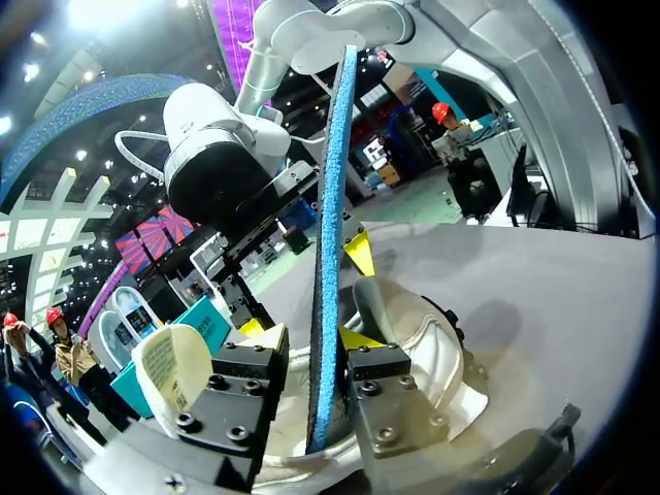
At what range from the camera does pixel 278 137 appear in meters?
0.307

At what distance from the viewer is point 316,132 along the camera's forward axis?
577.7cm

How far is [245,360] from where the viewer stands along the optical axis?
7.5cm

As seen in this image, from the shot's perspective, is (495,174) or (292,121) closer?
(495,174)

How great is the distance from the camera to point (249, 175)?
145 mm

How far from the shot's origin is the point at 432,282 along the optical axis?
252mm

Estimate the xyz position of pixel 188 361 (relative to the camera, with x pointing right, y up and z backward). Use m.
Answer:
(-0.083, -0.071, -0.104)

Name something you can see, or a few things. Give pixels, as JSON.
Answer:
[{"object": "insole", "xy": [332, 206]}]

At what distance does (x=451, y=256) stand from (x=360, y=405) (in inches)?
10.76

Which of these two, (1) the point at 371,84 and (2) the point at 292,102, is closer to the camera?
(1) the point at 371,84

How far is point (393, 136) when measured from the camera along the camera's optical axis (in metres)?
4.594

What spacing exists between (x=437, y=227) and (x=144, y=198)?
23.087ft

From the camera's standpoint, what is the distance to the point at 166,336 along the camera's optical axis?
9.7cm

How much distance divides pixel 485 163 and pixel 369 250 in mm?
1672

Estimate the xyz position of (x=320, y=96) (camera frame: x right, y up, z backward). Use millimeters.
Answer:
(-36, 4464, -5368)

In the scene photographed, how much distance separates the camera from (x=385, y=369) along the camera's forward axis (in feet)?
0.231

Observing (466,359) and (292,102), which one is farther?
(292,102)

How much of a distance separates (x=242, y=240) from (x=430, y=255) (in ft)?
0.894
